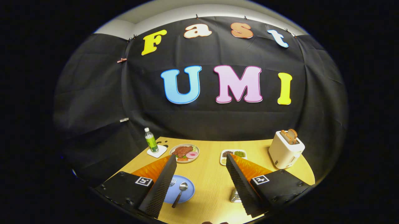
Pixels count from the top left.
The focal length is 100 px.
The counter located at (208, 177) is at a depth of 0.423m.
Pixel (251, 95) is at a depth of 0.648m.
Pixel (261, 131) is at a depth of 0.719m.
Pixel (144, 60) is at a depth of 0.690m.
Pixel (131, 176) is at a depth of 0.064m.
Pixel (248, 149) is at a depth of 0.626m.
